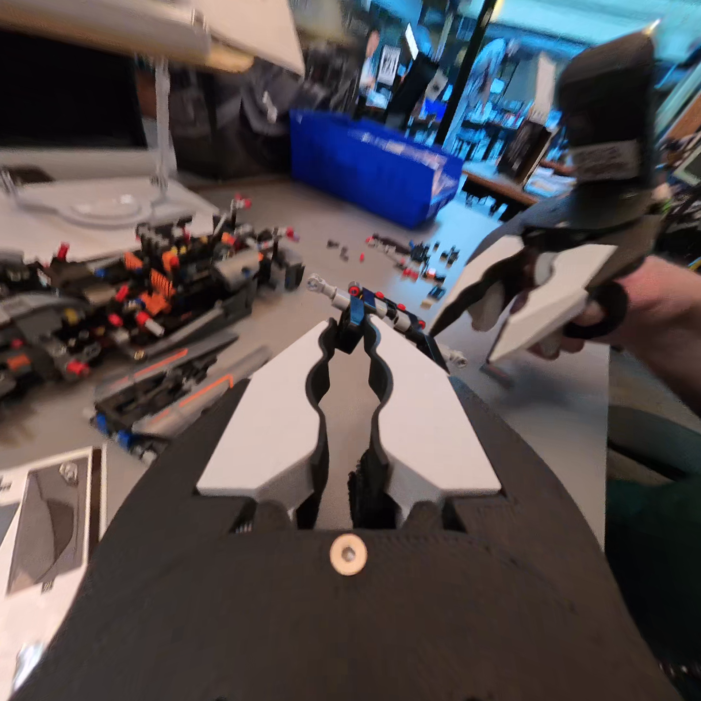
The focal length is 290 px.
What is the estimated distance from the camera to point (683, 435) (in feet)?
1.210

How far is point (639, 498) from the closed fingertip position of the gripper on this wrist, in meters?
0.285

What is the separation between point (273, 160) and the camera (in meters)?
0.545

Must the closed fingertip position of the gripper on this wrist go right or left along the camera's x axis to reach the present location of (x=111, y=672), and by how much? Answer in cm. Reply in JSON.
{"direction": "left", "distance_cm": 3.1}

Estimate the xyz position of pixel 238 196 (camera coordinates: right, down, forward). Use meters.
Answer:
(-0.121, -0.167, 0.320)

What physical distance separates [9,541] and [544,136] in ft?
6.914

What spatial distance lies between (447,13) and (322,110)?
6.568 meters

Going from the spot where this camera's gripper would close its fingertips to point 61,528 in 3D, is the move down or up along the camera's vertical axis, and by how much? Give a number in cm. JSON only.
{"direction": "down", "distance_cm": 9.9}

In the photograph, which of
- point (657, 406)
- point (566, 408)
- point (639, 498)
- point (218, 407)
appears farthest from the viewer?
point (657, 406)

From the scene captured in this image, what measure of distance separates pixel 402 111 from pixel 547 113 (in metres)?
0.983

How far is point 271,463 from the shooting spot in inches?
2.69

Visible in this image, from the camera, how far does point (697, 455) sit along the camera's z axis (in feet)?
1.160

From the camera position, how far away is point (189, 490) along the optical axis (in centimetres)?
6.3

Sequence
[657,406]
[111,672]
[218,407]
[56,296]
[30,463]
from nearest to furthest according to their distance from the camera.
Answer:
[111,672], [218,407], [30,463], [56,296], [657,406]

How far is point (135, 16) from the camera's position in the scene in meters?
0.225

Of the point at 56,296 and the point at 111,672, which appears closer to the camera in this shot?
the point at 111,672

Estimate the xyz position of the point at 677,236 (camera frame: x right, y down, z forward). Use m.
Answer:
(1.498, -0.520, 1.346)

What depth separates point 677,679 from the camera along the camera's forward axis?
0.510 ft

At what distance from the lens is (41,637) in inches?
4.50

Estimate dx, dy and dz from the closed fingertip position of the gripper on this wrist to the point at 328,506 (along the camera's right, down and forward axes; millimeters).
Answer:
(-13, 107, 21)

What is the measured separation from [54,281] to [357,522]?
0.243m

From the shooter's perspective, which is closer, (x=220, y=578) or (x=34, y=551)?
(x=220, y=578)

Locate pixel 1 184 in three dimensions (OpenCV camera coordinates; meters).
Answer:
(-0.332, -0.158, 0.280)

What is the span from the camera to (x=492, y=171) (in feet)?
5.668

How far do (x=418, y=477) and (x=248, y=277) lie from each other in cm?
22.8

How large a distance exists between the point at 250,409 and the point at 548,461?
0.249 m

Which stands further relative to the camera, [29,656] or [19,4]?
[19,4]
